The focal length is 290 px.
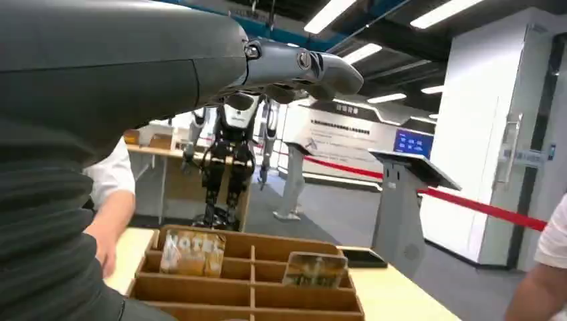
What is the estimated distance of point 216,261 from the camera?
268 millimetres

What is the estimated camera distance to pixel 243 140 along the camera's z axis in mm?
2169

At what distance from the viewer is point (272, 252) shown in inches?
11.91

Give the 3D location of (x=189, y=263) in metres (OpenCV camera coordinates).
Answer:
(-0.084, 0.092, 0.262)

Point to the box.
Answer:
(248,277)

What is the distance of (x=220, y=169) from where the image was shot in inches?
89.77

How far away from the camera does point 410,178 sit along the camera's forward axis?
1.383 metres

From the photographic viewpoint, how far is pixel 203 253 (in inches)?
10.50

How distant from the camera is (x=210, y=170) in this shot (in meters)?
2.285

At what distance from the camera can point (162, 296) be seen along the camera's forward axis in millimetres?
239

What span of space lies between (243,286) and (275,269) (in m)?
0.039

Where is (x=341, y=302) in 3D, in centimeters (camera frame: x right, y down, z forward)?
(5.5, 13.1, 27.0)
